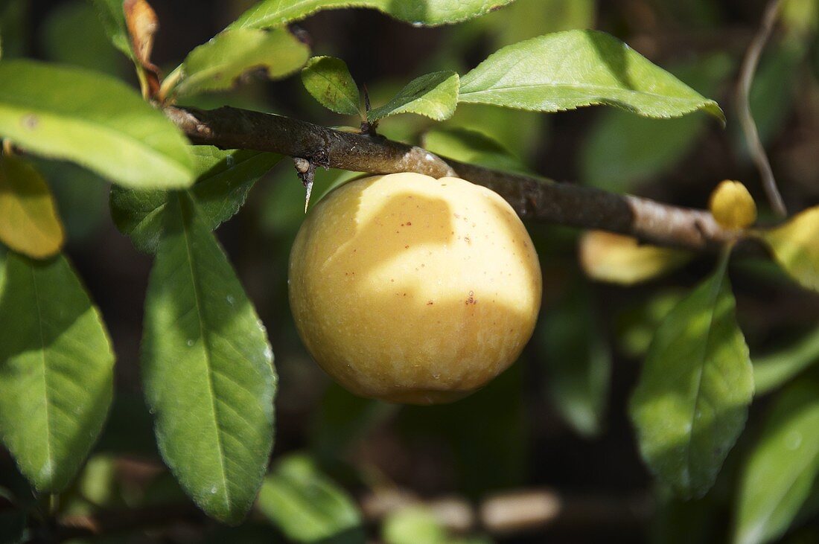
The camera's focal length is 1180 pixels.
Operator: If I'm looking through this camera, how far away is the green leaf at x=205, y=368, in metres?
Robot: Around 0.191 m.
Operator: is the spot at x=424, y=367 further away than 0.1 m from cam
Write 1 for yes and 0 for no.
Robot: 1
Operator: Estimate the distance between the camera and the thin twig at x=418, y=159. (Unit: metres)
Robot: Around 0.195 m.
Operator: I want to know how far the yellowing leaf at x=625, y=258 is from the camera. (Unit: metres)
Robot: Around 0.279 m.
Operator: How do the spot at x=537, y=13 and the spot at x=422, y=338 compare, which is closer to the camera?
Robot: The spot at x=422, y=338.
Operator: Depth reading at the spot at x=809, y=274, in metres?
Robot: Around 0.221 m.
